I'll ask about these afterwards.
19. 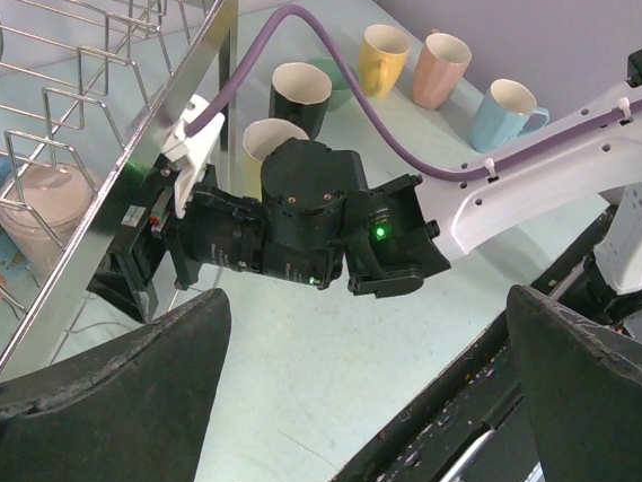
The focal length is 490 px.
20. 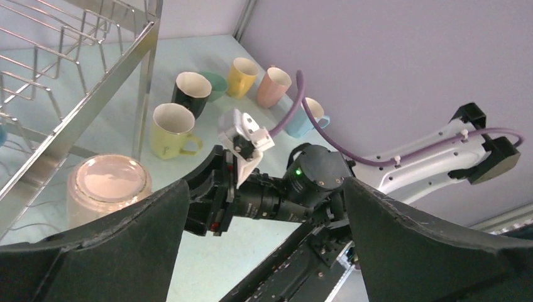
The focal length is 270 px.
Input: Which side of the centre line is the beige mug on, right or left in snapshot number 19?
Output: right
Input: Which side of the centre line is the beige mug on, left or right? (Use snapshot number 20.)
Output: left
